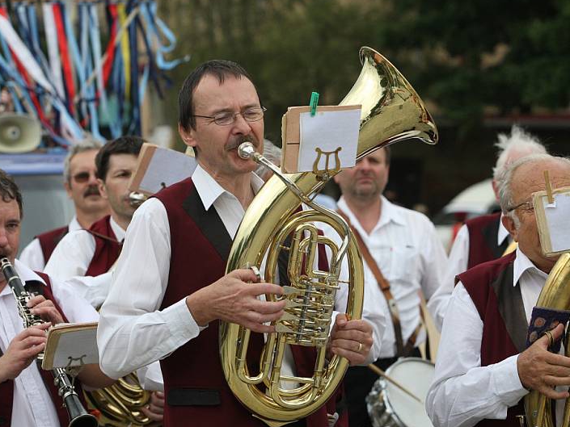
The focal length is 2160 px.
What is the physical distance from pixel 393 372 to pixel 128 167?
1594 millimetres

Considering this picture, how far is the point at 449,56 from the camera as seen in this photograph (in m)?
46.3

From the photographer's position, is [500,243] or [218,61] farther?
[500,243]

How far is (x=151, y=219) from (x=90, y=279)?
2523 millimetres

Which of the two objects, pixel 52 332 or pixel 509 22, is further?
pixel 509 22

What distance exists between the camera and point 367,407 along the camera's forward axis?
10.6m

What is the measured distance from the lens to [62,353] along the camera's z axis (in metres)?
6.85

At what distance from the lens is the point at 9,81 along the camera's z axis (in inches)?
723

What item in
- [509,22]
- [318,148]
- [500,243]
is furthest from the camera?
[509,22]

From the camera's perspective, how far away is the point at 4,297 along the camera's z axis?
7.39m

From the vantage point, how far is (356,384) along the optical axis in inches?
423

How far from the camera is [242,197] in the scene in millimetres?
6683

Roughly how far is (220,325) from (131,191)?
9.20ft

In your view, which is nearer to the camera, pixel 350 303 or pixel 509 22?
pixel 350 303

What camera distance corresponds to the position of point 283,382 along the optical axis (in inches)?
257

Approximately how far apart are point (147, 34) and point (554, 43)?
20.4 m

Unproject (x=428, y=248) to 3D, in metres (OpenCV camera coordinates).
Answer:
(0.77, 0.19, 11.61)

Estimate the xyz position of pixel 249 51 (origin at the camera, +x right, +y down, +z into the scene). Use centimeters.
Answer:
(-86, -394, 5241)

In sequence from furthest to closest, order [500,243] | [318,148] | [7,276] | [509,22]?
[509,22]
[500,243]
[7,276]
[318,148]

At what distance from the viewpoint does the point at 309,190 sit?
20.2 ft

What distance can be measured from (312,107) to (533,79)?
34201 mm

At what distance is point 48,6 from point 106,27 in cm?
108

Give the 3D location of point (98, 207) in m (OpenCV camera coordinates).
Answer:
(-0.97, -0.03, 11.21)
